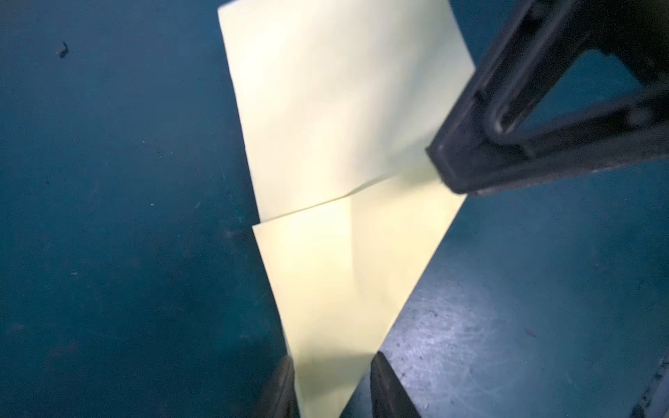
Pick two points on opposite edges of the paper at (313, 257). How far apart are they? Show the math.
Real size ≈ 8.0 cm
Opposite edges: (256, 225), (401, 308)
Size in pixels = √((401 − 256)² + (308 − 225)²) = 167 px
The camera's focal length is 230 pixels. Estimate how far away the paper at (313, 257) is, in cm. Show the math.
Distance = focal length × real size / size in pixels = 230 × 8.0 / 167 = 11.0 cm
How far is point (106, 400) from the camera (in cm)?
10.4
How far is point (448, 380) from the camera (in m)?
0.109
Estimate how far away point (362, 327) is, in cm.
10.9
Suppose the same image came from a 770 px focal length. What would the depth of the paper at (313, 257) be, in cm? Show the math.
Distance = focal length × real size / size in pixels = 770 × 8.0 / 167 = 36.9 cm
